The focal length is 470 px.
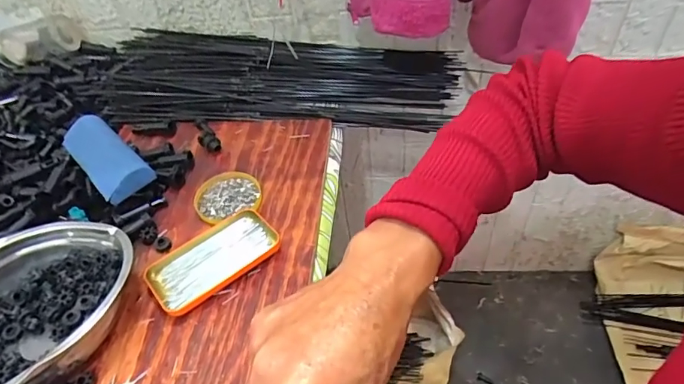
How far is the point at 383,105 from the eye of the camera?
76.2 cm

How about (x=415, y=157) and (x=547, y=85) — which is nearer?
(x=547, y=85)

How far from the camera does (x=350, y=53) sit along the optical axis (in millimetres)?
847

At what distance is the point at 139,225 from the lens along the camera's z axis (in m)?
0.584

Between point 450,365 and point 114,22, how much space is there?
107.9cm

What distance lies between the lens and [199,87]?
0.777 meters

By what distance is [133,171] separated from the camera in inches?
22.78

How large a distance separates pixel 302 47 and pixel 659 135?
688mm

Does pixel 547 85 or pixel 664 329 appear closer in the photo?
pixel 547 85

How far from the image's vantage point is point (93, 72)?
845mm

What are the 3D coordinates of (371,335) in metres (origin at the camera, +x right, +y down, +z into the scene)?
(0.016, 0.076, 0.250)

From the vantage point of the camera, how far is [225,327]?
49.4 centimetres

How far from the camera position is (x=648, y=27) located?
86.2 cm

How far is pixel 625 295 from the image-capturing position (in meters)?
1.335

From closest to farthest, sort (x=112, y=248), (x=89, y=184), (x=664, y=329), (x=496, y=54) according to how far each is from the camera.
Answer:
(x=112, y=248) → (x=89, y=184) → (x=496, y=54) → (x=664, y=329)

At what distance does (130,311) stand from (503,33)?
60.5cm

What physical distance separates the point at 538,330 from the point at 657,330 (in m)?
0.311

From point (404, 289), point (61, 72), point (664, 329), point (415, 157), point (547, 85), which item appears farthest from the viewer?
point (664, 329)

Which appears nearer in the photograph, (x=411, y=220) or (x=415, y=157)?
(x=411, y=220)

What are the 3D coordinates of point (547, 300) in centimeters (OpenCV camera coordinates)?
(60.2, 31.8, 136.4)

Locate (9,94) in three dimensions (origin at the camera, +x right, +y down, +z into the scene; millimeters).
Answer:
(-540, -158, 780)

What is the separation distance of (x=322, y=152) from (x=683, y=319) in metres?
1.237

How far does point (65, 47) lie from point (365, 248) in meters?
0.821
